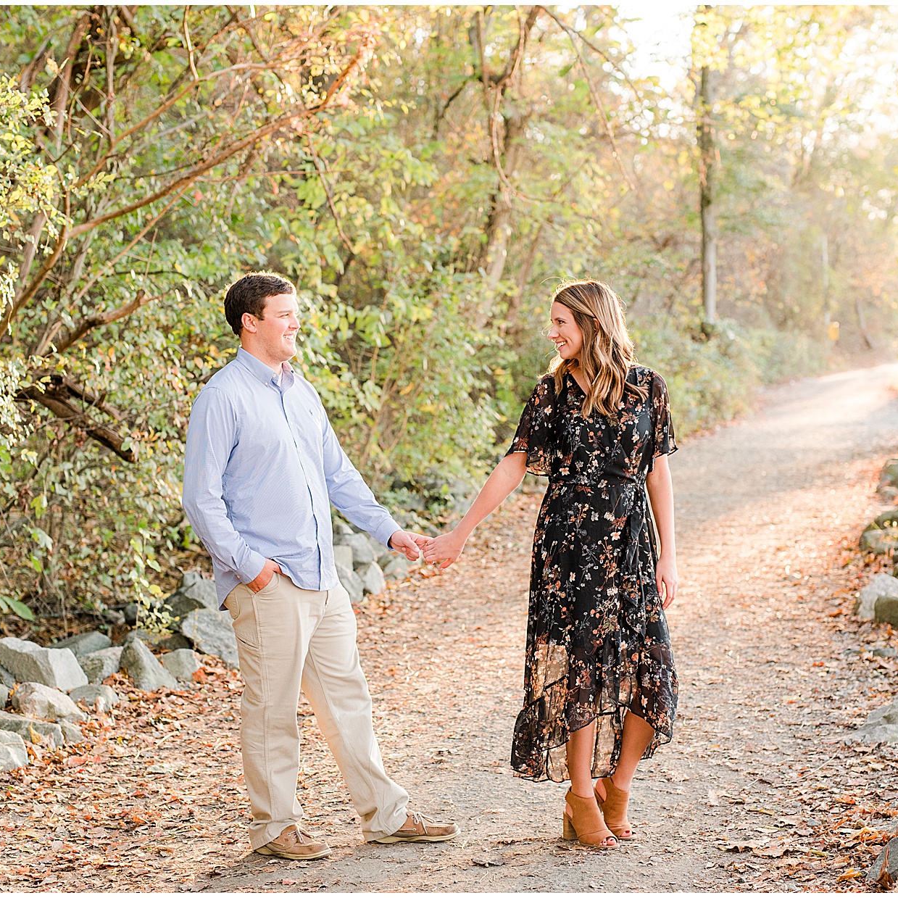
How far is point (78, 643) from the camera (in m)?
6.527
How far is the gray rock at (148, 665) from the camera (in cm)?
606.2
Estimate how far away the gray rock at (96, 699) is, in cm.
562.9
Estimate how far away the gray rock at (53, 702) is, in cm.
534.8
